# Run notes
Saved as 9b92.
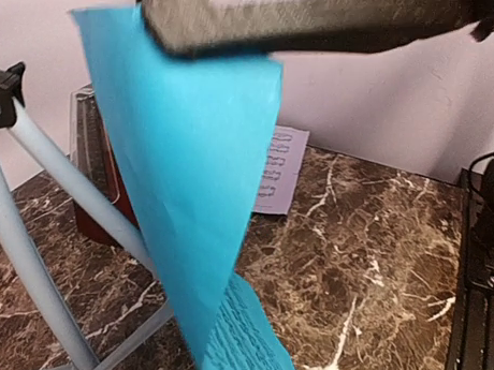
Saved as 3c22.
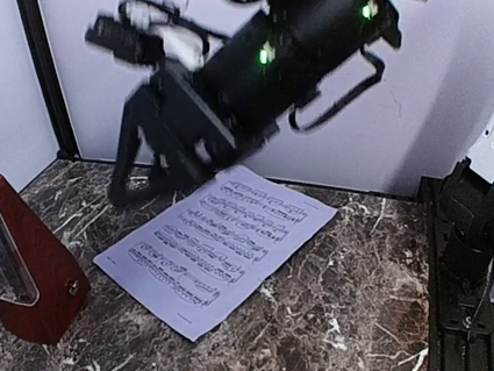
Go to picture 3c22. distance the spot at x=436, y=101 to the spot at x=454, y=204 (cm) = 24.2
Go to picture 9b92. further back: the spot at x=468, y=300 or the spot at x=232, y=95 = spot at x=468, y=300
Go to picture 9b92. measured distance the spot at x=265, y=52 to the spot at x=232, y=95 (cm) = 1.4
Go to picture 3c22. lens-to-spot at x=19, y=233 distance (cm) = 35.9
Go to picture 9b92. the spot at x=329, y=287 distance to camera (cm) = 40.3
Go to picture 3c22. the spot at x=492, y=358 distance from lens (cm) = 35.3
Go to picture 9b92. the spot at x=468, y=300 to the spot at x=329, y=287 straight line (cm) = 17.7
